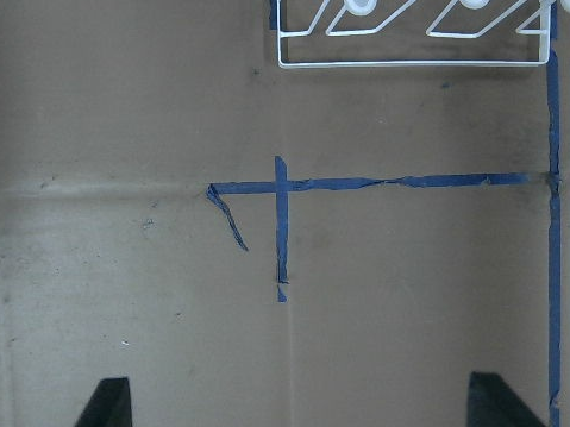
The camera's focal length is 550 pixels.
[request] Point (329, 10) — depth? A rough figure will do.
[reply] 0.47 meters
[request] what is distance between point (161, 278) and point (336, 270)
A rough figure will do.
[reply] 0.15 meters
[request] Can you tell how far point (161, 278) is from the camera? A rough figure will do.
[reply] 0.49 meters
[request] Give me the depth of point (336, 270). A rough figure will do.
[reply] 0.50 meters
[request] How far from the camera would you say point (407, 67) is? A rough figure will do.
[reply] 0.48 meters
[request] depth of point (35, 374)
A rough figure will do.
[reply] 0.49 meters
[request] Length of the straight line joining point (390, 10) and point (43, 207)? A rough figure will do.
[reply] 0.35 meters
